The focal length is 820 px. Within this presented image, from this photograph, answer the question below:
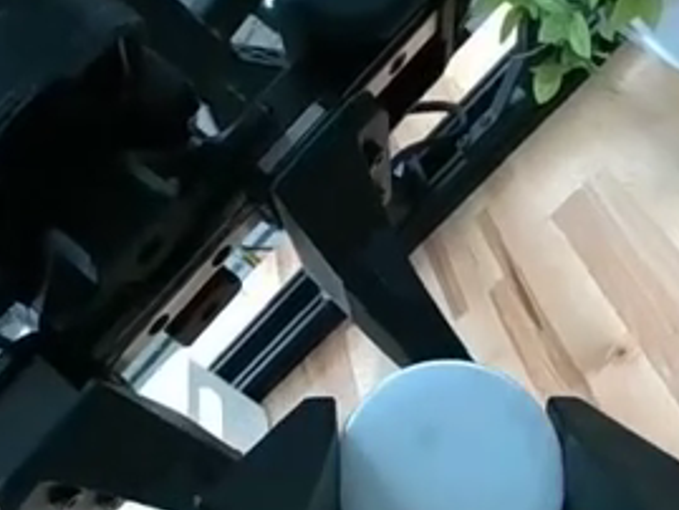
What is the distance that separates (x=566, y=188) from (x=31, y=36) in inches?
16.73

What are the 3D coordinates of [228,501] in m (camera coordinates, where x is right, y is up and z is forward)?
(-0.010, -0.022, 0.074)

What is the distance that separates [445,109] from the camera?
57.5 centimetres

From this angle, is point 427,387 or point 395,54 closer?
point 427,387

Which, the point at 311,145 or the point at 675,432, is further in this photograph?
the point at 675,432

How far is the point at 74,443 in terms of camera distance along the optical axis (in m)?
0.15

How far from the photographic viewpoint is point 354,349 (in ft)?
1.93

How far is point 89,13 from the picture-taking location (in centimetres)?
11.8

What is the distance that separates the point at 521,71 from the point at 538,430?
486mm

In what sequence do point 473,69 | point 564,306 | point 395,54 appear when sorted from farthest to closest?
point 473,69 → point 564,306 → point 395,54

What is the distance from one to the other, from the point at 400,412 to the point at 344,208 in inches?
2.76

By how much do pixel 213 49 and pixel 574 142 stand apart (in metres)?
0.24

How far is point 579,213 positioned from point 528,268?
44mm

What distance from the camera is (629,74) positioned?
51.0cm

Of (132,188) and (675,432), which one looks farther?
(675,432)

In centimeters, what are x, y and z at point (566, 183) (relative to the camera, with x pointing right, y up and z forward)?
(14.0, 4.4, 50.1)

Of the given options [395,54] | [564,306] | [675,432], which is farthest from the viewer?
[564,306]

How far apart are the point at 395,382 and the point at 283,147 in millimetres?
87

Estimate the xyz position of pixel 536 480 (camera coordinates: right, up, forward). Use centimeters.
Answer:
(2.3, -2.6, 9.3)

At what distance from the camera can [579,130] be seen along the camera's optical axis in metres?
0.52

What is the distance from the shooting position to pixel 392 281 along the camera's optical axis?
0.541 feet

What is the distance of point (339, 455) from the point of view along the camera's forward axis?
97mm

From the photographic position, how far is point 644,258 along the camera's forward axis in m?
0.42
